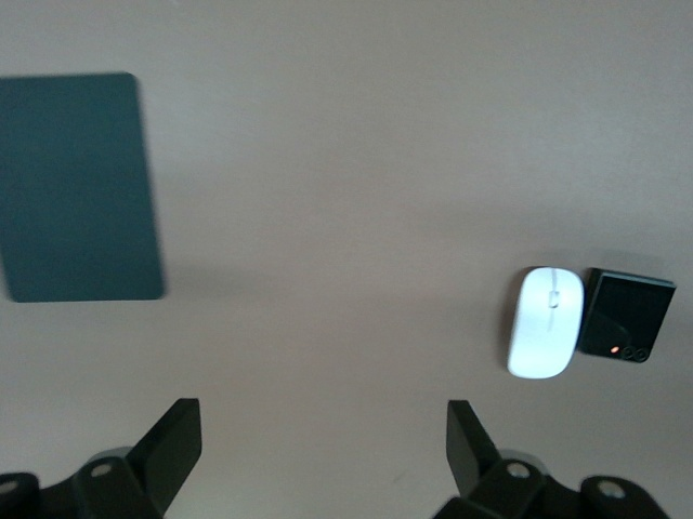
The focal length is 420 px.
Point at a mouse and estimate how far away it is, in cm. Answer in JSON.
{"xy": [552, 292], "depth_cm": 37.9}
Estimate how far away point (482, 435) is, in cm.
12.5
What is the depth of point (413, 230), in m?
0.390
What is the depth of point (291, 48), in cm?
35.6
